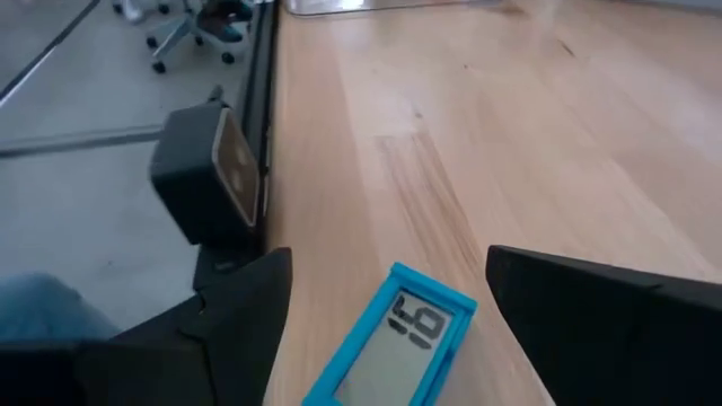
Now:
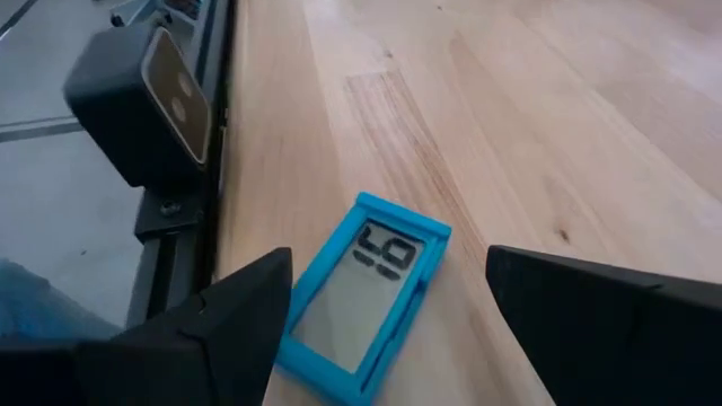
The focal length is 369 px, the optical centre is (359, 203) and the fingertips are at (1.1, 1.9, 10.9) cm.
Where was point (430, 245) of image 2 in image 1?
[458, 317]
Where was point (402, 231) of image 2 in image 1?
[432, 302]
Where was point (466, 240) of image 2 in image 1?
[492, 316]
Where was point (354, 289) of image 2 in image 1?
[390, 354]
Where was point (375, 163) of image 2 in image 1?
[405, 226]
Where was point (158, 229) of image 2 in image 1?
[212, 283]
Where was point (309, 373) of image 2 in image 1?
out of view
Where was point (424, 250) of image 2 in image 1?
[452, 322]
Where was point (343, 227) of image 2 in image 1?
[379, 295]
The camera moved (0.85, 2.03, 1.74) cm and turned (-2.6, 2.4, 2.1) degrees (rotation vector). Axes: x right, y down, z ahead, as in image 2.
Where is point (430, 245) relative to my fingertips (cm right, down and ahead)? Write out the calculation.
Same point in image 1: (458, 317)
Lens distortion: small
Without the rotation = (458, 317) rotated by (2.6, -2.4, -2.1) degrees = (444, 295)
Shift in y = 295 - 245 = 50 px
Pixels from centre = 295 - 203 = 92 px
Depth = (focal length * move down - pixels from centre * move ahead) / shift = (369 * 2.03 - 92 * 1.74) / 50 = (749.07 - 160.08) / 50 = 588.99 / 50 = 11.8 cm
Right of the camera = (x - centre x) * depth / focal length = (430 - 359) * 11.8 / 369 = 2.3 cm
Down from the camera = (y - centre y) * depth / focal length = (245 - 203) * 11.8 / 369 = 1.3 cm
Offset = (right, down, depth) - fingertips = (2.3, 1.3, 11.8) - (1.1, 1.9, 10.9) = (1.2, -0.6, 0.9) cm
Between the fingers? maybe
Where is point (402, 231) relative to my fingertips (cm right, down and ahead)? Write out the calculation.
Same point in image 1: (432, 302)
Lens distortion: small
Without the rotation = (432, 302) rotated by (2.6, -2.4, -2.1) degrees = (419, 281)
Shift in y = 281 - 231 = 50 px
Pixels from centre = 281 - 203 = 78 px
Depth = (focal length * move down - pixels from centre * move ahead) / shift = (369 * 2.03 - 78 * 1.74) / 50 = (749.07 - 135.72) / 50 = 613.35 / 50 = 12.3 cm
Right of the camera = (x - centre x) * depth / focal length = (402 - 359) * 12.3 / 369 = 1.4 cm
Down from the camera = (y - centre y) * depth / focal length = (231 - 203) * 12.3 / 369 = 0.9 cm
Offset = (right, down, depth) - fingertips = (1.4, 0.9, 12.3) - (1.1, 1.9, 10.9) = (0.3, -1.0, 1.4) cm
Between the fingers? no
